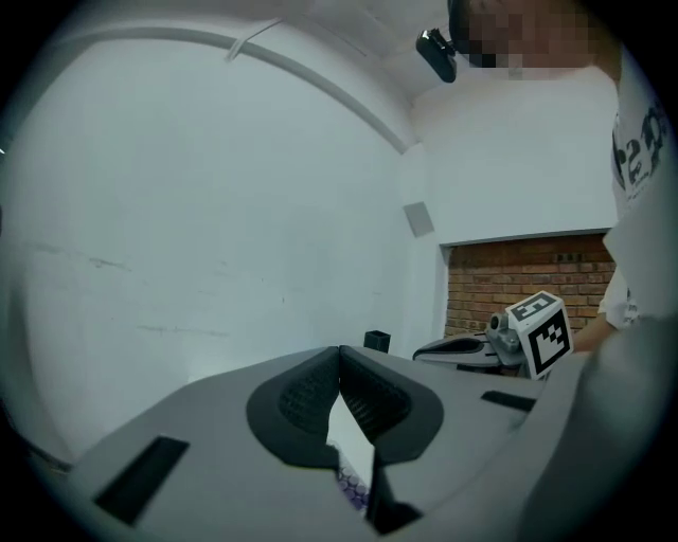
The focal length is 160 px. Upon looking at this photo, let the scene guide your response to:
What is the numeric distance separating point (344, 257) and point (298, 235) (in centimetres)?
23.3

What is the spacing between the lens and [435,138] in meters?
1.050

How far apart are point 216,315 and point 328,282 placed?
422mm

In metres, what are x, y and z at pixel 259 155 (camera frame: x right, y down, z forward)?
(-0.299, -0.429, 0.481)

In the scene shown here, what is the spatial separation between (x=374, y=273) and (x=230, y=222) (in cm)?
67.7

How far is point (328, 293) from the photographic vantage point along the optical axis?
0.654 m

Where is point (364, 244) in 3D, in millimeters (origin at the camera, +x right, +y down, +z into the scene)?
(127, -133, 791)

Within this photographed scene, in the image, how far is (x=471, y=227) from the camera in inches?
33.58

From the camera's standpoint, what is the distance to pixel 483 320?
83.4 centimetres

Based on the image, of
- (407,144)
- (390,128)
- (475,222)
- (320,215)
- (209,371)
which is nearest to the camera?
(209,371)

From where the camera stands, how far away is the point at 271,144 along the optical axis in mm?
507

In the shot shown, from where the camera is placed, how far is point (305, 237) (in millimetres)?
596

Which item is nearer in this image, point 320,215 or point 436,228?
point 320,215

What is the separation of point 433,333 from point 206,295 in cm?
123.5

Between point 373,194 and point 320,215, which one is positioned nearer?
point 320,215

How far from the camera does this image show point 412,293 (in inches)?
41.89

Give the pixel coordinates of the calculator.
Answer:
(352, 489)

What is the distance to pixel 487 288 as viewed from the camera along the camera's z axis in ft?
2.784
